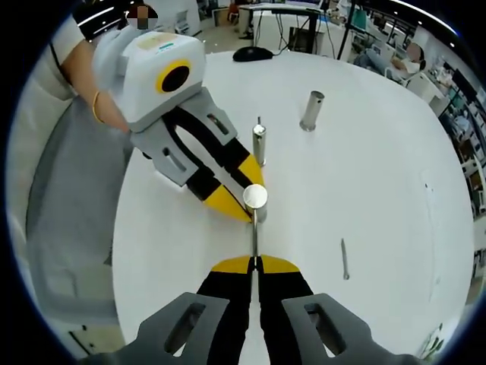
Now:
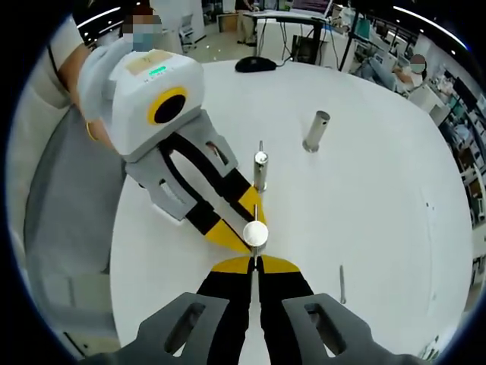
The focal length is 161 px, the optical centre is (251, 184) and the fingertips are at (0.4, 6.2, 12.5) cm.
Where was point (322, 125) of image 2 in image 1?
[317, 103]
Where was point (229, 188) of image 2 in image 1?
[229, 155]
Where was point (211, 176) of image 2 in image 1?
[212, 147]
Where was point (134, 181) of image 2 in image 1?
[138, 151]
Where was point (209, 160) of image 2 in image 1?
[210, 130]
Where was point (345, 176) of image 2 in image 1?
[342, 153]
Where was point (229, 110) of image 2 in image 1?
[228, 95]
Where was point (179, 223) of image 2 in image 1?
[180, 189]
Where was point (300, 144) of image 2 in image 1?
[297, 124]
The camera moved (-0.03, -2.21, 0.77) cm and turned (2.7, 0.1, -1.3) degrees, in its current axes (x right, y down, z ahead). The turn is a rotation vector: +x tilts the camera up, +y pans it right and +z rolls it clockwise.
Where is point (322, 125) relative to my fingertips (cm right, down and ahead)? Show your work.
Match in image 1: (317, 103)
Lens distortion: too large to triangulate
Depth by eye: about 18.1 cm
Right of the camera: about 9.1 cm
Down from the camera: about -7.6 cm
From the fingertips = (right, down, depth) - fingertips = (9.1, -7.6, 18.1) - (0.4, 6.2, 12.5) = (8.7, -13.8, 5.6) cm
Between the fingers? no
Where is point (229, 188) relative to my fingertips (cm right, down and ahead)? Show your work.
Match in image 1: (229, 155)
Lens distortion: small
Corrected for the turn = (229, 155) rotated by (-2.7, -0.1, 1.3) degrees = (229, 162)
Parallax in y = 162 - 188 = -26 px
Pixels from centre = 162 - 184 = -22 px
Depth = (focal length * move down - pixels from centre * move ahead) / parallax = (161 * (-2.21) - (-22) * 0.77) / (-26) = (-355.81 - (-16.94)) / (-26) = -338.87 / (-26) = 13.0 cm
Right of the camera = (x - centre x) * depth / focal length = (229 - 251) * 13.0 / 161 = -1.8 cm
Down from the camera = (y - centre y) * depth / focal length = (188 - 184) * 13.0 / 161 = 0.3 cm
From the fingertips = (right, down, depth) - fingertips = (-1.8, 0.3, 13.0) - (0.4, 6.2, 12.5) = (-2.2, -5.9, 0.5) cm
Between the fingers? no
